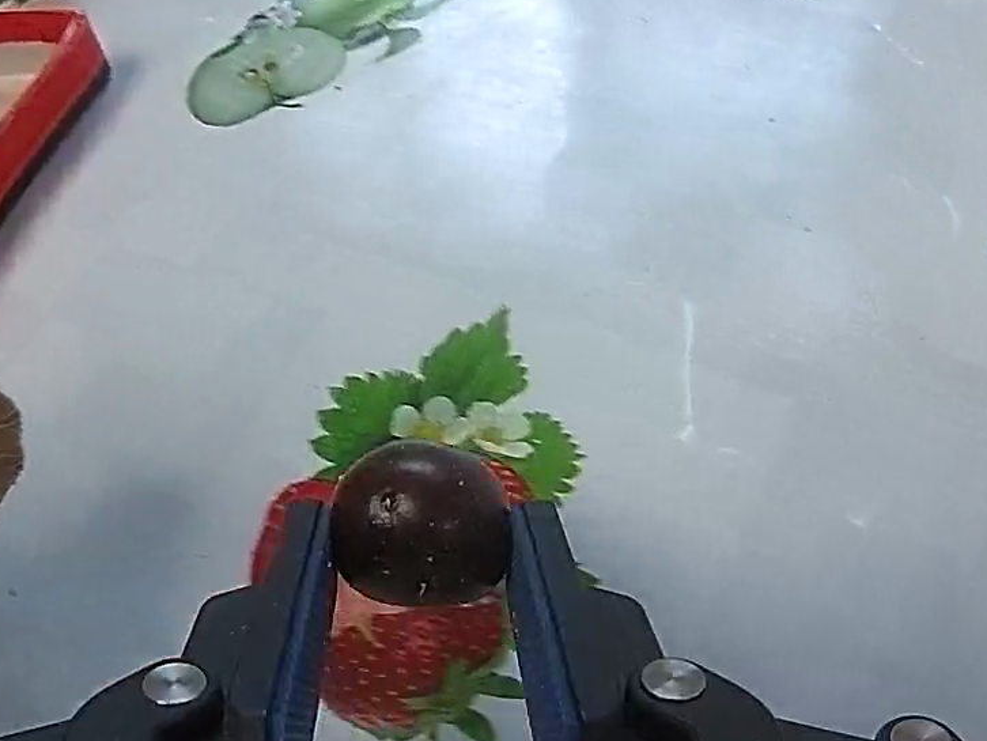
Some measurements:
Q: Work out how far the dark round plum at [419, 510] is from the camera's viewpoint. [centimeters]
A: The dark round plum at [419, 510] sits about 11.5 centimeters away.
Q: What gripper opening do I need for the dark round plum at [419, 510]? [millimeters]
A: I'd estimate 26 millimeters.
